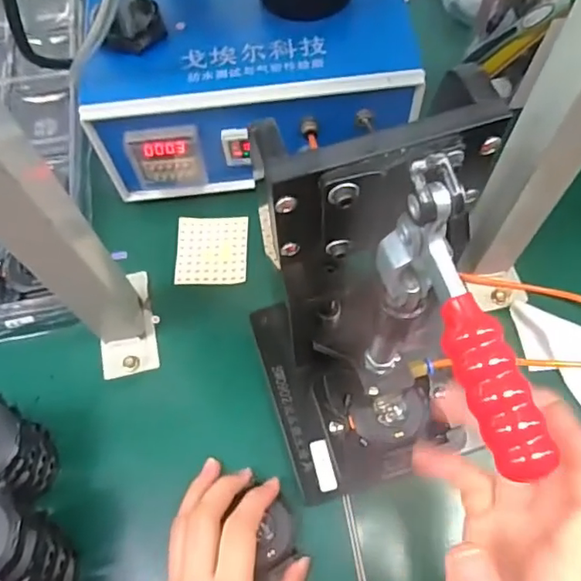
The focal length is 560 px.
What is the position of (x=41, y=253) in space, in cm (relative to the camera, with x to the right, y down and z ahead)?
(-12.6, -1.9, 28.0)

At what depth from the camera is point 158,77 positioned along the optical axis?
1.378 feet

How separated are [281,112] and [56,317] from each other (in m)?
0.218

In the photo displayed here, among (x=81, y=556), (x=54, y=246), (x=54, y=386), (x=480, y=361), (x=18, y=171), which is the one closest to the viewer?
(x=480, y=361)

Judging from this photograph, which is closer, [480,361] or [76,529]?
[480,361]

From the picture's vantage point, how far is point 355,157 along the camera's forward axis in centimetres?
20.3

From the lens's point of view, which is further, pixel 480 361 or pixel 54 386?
pixel 54 386

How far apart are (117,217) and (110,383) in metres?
0.135

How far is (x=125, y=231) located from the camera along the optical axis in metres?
0.446

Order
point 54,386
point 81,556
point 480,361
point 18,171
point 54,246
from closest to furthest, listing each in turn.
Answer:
1. point 480,361
2. point 18,171
3. point 54,246
4. point 81,556
5. point 54,386

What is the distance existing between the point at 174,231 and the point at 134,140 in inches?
3.36

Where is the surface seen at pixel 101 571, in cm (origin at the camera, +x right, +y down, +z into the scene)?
(-12.2, 18.1, 35.9)

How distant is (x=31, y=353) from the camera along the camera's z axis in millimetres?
406

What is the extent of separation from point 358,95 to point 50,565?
34.9cm

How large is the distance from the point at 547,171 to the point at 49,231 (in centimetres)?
25.8

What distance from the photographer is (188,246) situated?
43.9cm

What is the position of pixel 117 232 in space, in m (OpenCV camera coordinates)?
(-0.139, -0.046, 0.445)

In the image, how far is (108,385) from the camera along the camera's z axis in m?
0.394

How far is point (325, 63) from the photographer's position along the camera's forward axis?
0.370m

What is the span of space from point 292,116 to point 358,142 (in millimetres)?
195

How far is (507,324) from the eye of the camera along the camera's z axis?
405mm

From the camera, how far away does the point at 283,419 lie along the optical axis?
359mm

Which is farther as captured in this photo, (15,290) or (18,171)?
(15,290)
